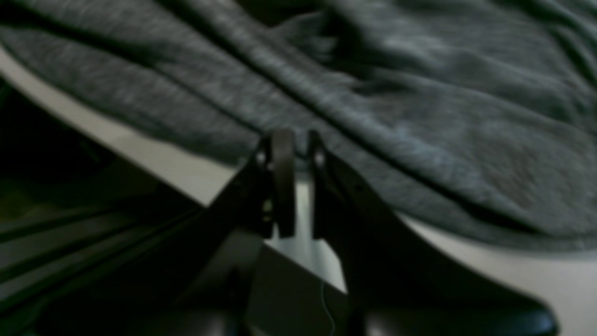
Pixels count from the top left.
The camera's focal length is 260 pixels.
The distance from the camera to the point at [14, 38] is 13.5 centimetres.
The depth of the point at [508, 36] is 15.2 centimetres.
Relative to the camera, the point at [352, 156] sits at a depth of 13.7 centimetres.
The point at [244, 135] lies at roughly 13.3 centimetres from the camera.
Looking through the camera, the point at [379, 25] is about 13.8 centimetres away.
The distance from the camera to the point at [318, 115] is 13.6 centimetres.
From the viewpoint of this photo, the point at [490, 210] is 14.5 centimetres away.
As the crow flies, the point at [379, 25] to the point at [490, 210] is 12.1 centimetres.
